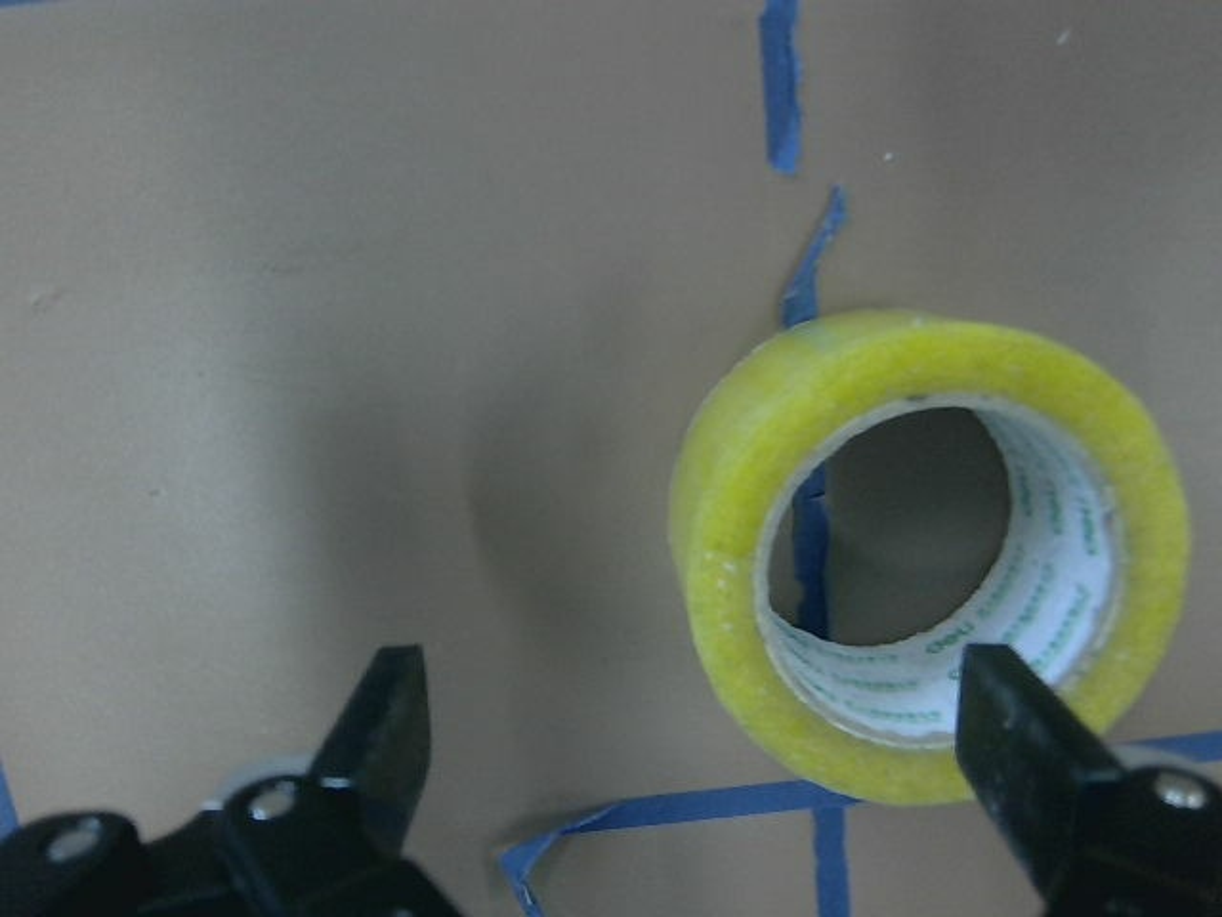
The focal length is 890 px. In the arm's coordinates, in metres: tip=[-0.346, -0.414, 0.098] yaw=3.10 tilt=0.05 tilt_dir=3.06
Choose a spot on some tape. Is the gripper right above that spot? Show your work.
Tape: at (1083, 583)
Spot straight below the gripper: (663, 546)
Offset right in the picture ≈ 0.097 m
Offset up in the picture ≈ -0.004 m
Picture right, in the arm's axes = (cos(yaw), sin(yaw)) = (cos(3.10), sin(3.10)) = (-0.999, 0.042)
Picture up, in the arm's axes = (-sin(yaw), cos(yaw)) = (-0.042, -0.999)
Move = offset right × picture right + offset up × picture up = 0.097 × (-0.999, 0.042) + (-0.004) × (-0.042, -0.999) = (-0.097, 0.008) m
New position = tip + move = (-0.346, -0.414) + (-0.097, 0.008) = (-0.443, -0.406) m
Length of the move = √((-0.097)² + 0.008²) = 0.097 m
Lined up (within 0.02 m)? 0.097 ≥ 0.02, so no
